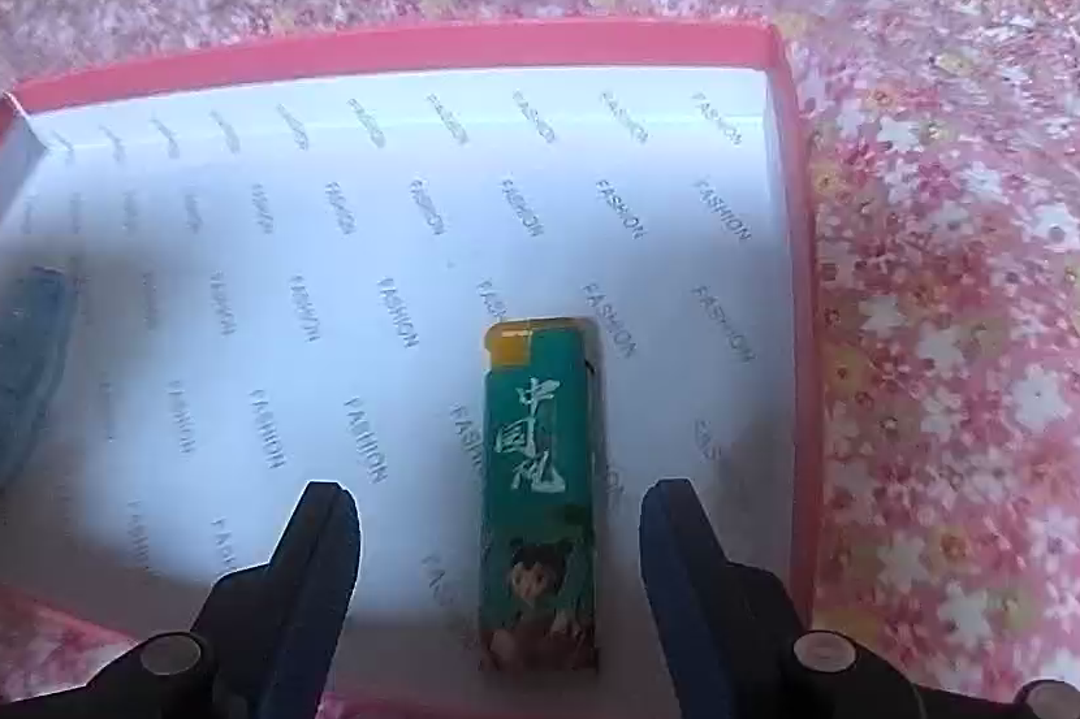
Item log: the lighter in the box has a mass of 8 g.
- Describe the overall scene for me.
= A two-jaw gripper is open over a shallow pink-rimmed box whose white lining is printed with repeated FASHION text. A green lighter with a yellow top lies between the jaws, and a bluish object is partly visible at the left edge. The box sits on a pink and white floral-patterned surface.
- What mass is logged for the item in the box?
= The logged mass is 8 g.
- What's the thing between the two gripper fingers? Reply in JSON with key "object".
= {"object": "lighter"}
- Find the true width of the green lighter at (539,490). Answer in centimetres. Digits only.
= 2.3
